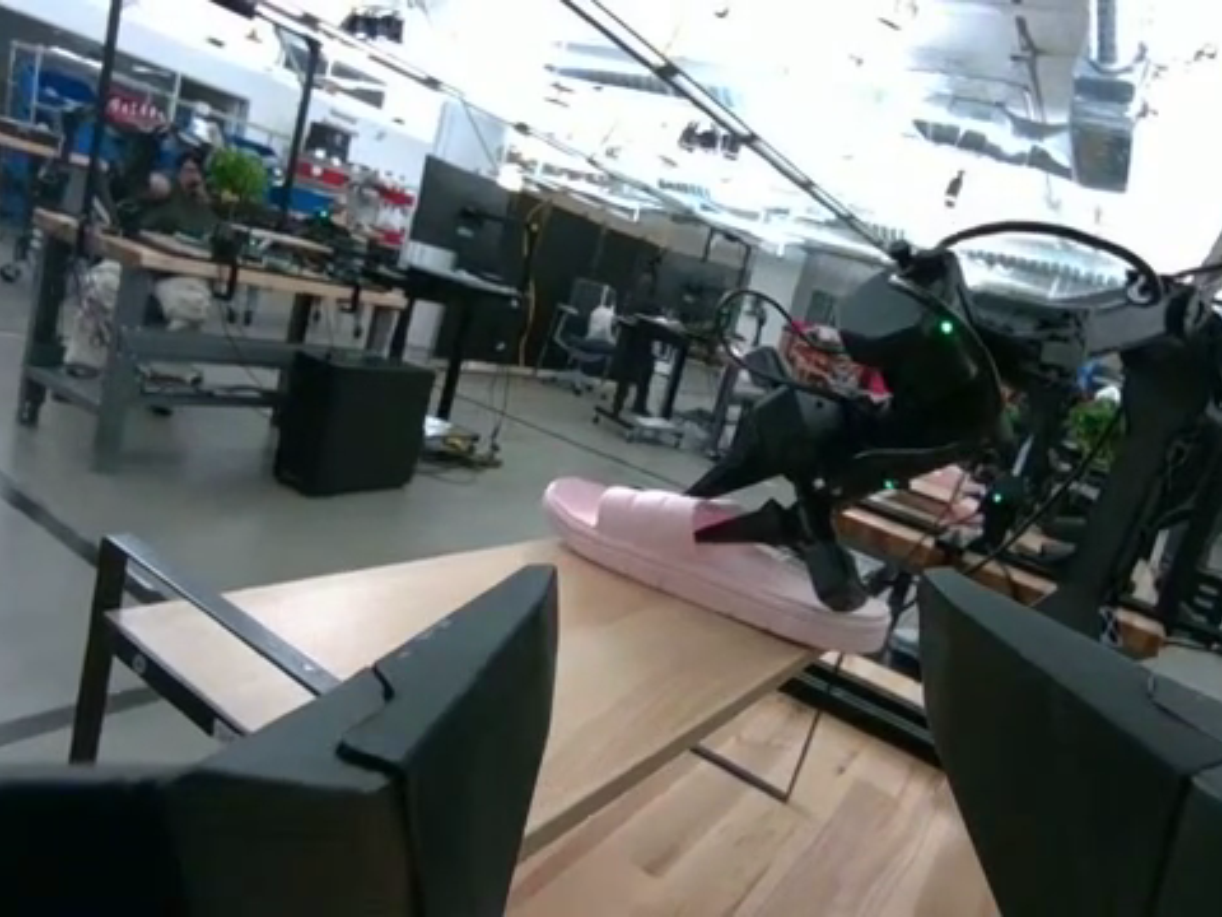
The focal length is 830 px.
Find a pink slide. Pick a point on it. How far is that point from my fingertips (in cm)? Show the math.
Where the fingertips would meet: pixel (751, 610), depth ≈ 11.0 cm
Pink slide: pixel (627, 526), depth ≈ 54.8 cm
Ahead = object depth − fingertip depth = 54.8 − 11.0 = 43.8 cm
Right of the fingertips ≈ -4.1 cm
Down from the fingertips ≈ 2.1 cm
Straight-line distance = √(ahead² + right² + down²) = √(43.8² + (-4.1)² + 2.1²) = 44.0 cm
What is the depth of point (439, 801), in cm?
6.6
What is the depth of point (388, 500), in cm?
356.0
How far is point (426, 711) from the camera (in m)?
0.067
